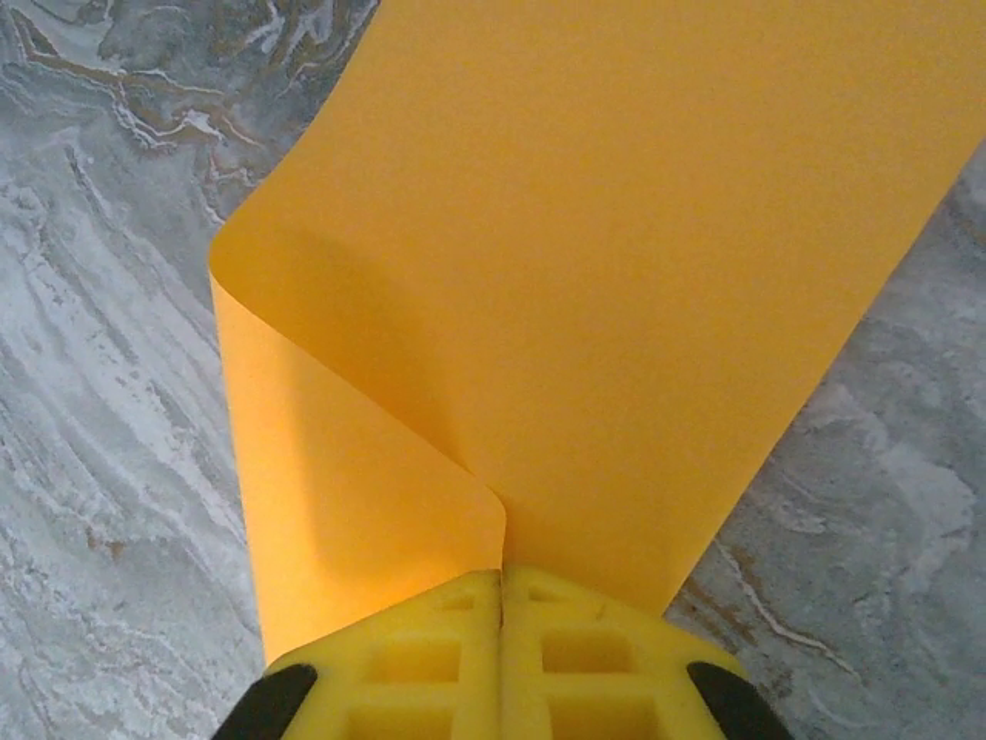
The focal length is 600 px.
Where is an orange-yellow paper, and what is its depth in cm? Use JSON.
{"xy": [570, 245], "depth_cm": 9.4}
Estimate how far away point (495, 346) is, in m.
0.10
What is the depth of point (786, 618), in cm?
8.3
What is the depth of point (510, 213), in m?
0.10
